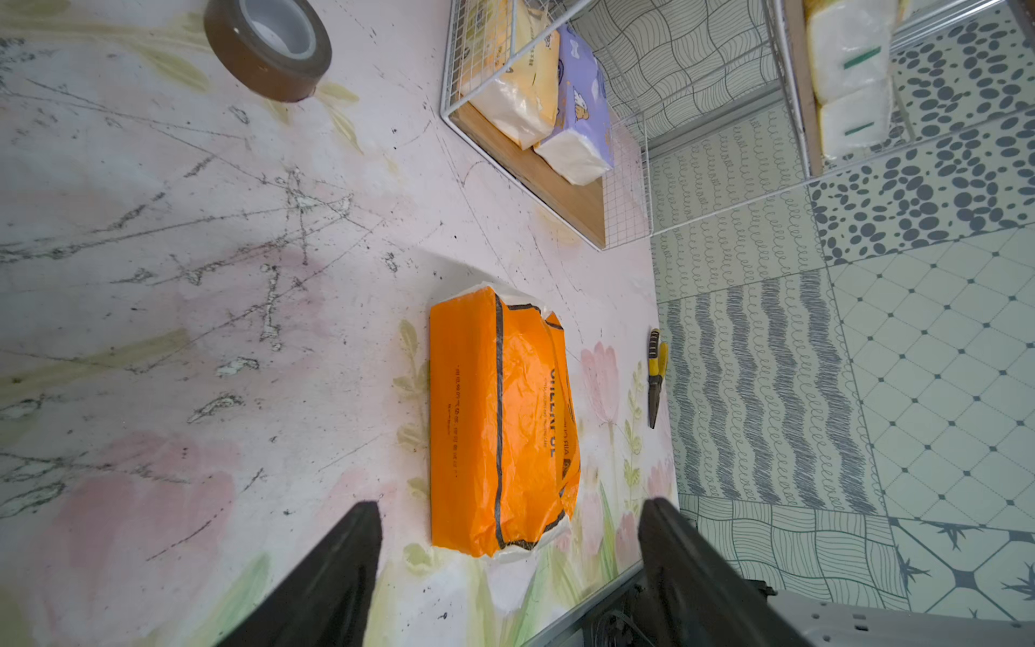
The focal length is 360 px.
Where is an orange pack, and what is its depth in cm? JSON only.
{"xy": [504, 434], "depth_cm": 22.5}
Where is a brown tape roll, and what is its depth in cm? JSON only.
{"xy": [267, 36], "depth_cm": 20.7}
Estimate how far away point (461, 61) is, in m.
0.329
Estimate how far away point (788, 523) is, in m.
0.576
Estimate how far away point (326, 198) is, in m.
0.232
